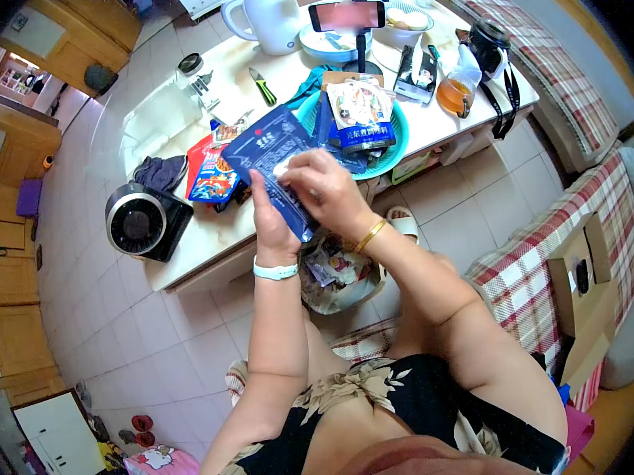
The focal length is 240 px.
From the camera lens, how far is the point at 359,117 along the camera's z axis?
428mm

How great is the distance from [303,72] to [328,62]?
75mm

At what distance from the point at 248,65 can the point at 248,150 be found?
1.682ft

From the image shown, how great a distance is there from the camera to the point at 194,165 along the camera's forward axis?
0.52m

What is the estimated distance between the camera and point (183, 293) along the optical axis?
1.00 meters

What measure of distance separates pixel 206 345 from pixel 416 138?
113.3 centimetres

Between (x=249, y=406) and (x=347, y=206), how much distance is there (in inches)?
11.64

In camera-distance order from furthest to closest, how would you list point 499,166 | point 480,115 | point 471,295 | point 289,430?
point 499,166 → point 480,115 → point 471,295 → point 289,430

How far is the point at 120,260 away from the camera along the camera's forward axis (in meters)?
1.07

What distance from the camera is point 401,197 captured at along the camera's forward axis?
899 millimetres

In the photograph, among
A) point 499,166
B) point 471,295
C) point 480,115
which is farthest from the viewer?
point 499,166

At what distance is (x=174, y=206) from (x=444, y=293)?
587 mm

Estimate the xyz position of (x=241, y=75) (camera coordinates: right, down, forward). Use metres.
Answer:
(-0.216, -0.490, 0.585)

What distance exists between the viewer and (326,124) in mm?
453

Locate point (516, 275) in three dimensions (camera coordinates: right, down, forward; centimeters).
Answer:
(54.2, 9.2, 48.6)

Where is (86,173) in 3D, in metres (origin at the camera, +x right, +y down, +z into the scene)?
(-1.737, -0.529, 1.172)

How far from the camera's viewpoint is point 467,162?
87.4 centimetres

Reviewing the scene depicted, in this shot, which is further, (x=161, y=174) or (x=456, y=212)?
(x=456, y=212)

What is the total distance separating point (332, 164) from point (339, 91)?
23.9 cm

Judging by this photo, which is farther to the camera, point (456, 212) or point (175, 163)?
point (456, 212)

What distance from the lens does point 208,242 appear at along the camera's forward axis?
0.54 meters

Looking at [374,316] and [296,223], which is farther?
[374,316]

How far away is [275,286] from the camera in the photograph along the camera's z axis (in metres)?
0.34
